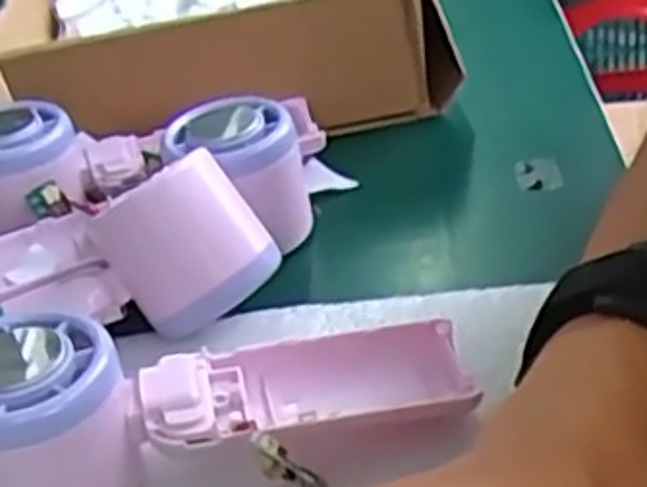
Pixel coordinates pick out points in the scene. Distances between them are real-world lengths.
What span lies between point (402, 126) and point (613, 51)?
146.9 cm

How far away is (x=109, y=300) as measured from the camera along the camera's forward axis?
1.332 ft

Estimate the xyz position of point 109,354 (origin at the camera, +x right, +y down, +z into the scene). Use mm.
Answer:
(-65, 34, 334)

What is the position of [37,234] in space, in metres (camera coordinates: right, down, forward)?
(-0.120, -0.003, 0.462)

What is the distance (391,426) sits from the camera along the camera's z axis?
34.0 cm

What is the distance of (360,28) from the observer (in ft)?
1.739

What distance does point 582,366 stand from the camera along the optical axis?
282mm

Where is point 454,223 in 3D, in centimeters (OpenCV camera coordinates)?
(6.3, -0.9, 51.0)

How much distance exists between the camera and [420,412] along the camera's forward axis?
0.340 meters

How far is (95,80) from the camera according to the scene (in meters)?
0.522

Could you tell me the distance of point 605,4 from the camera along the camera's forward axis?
1470 mm

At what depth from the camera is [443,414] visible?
34.3cm

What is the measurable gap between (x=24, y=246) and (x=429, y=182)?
0.185 meters

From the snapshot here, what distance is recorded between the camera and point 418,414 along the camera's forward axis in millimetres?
341

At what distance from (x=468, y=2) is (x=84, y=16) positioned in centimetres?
22.4
